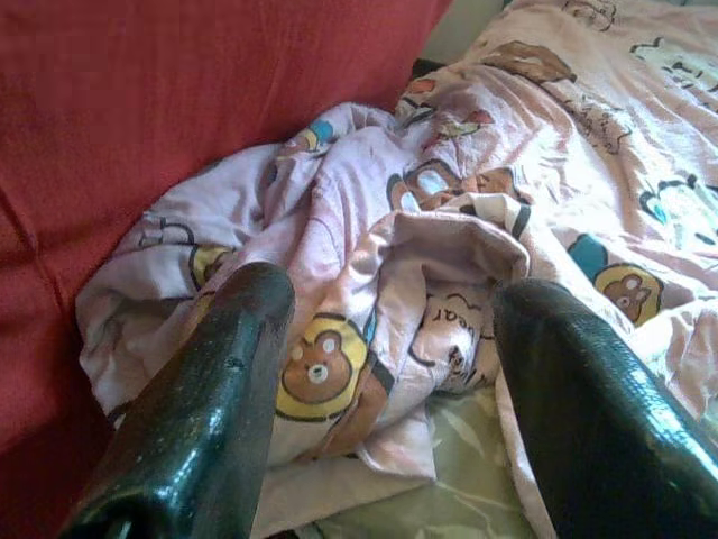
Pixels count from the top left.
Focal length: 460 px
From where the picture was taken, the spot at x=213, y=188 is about 16.6 inches away.
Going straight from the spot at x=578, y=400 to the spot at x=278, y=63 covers 15.8 inches.
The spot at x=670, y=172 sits 24.3 inches from the camera.
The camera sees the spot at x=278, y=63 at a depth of 15.7 inches.
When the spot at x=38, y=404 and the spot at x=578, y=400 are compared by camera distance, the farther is the spot at x=38, y=404.
